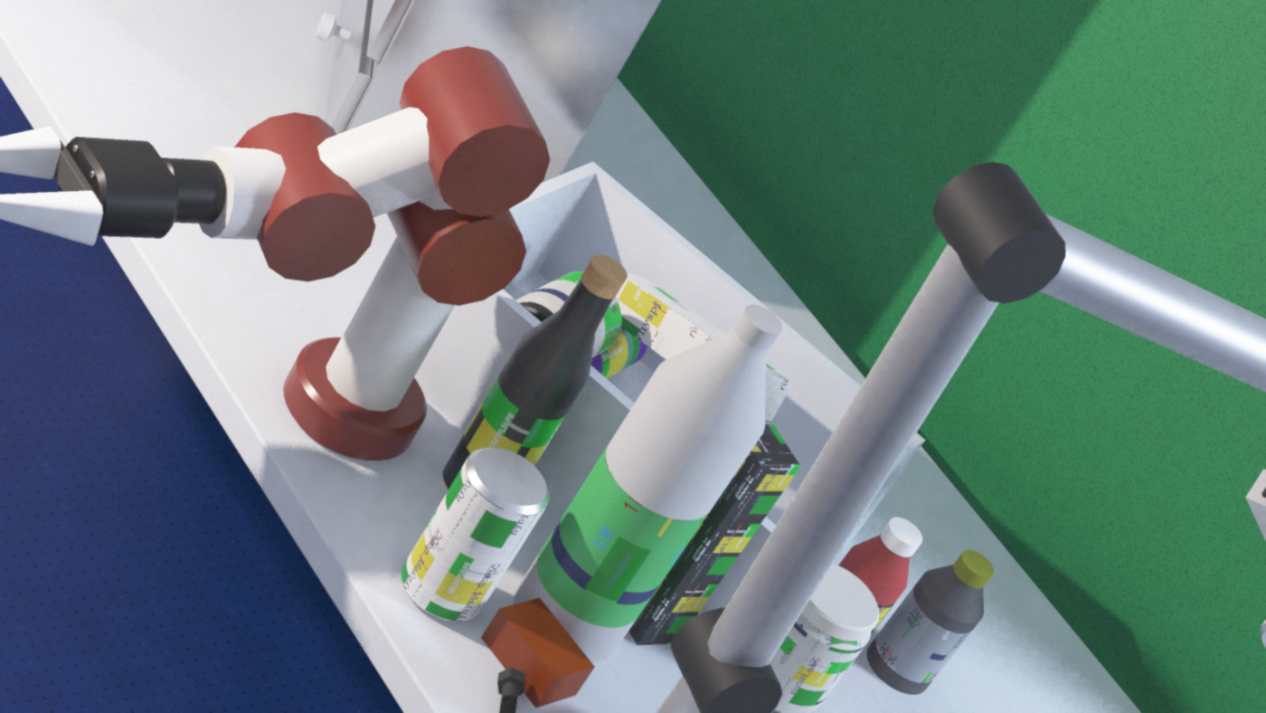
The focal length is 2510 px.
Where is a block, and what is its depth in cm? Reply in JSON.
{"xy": [538, 651], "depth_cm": 180.5}
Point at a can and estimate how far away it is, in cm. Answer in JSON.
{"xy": [475, 534], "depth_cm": 178.2}
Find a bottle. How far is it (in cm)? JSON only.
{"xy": [655, 485], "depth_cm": 177.2}
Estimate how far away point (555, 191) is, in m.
2.132
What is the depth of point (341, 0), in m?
2.455
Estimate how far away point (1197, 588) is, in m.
2.222
